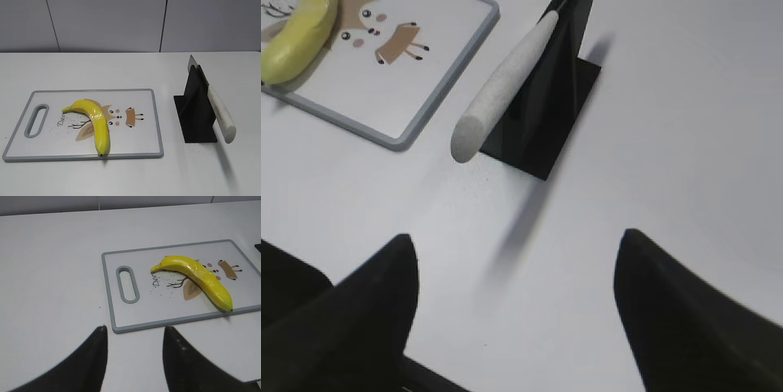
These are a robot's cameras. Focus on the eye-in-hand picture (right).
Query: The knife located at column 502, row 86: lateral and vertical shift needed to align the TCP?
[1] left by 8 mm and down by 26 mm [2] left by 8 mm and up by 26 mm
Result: 2
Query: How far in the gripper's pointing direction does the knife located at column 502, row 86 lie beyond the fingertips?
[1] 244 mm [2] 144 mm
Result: 2
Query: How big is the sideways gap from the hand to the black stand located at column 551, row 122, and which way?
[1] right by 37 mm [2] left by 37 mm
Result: 1
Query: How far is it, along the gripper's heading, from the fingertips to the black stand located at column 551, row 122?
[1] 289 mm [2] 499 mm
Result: 1
